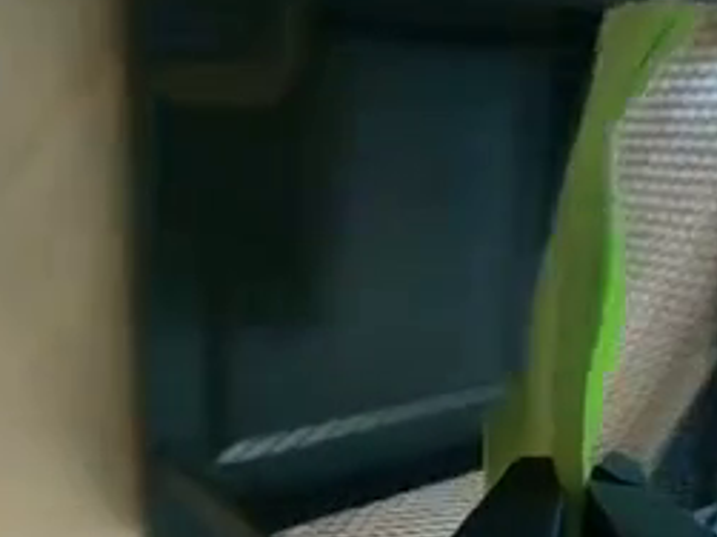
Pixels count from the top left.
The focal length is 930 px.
[request] At what distance from the camera does the spot at pixel 361,49 appear, in inches? No need to be exact.
[reply] 7
[request] What's the z-distance of the spot at pixel 289,495 from the camera, in inches? No need to be exact.
[reply] 7
[request] Can you tell me whether the spot at pixel 309,515 or the spot at pixel 9,301 is closer to the camera?
[reply] spot at pixel 9,301
[request] distance camera the spot at pixel 192,487
Measure in inches. No need to be exact.
[reply] 6
